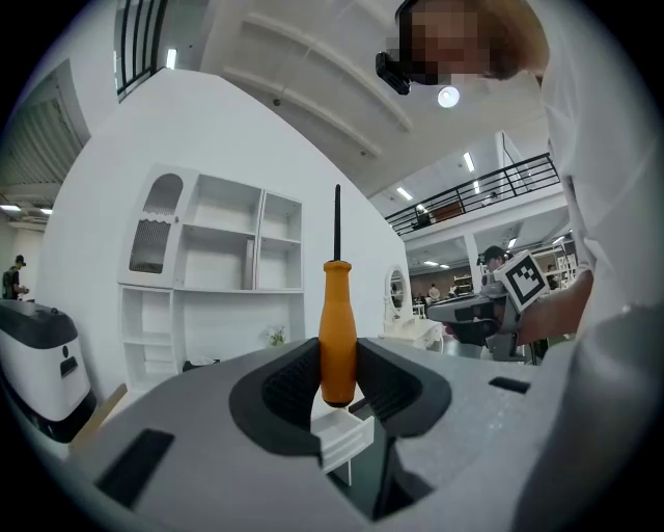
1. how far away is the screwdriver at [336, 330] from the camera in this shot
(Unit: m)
0.10
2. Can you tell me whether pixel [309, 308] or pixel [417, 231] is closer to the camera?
pixel [309, 308]
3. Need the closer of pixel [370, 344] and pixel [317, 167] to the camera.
pixel [370, 344]
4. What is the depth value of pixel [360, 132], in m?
3.91
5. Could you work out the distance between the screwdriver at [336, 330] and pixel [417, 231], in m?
4.62
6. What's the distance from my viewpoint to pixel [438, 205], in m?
3.91
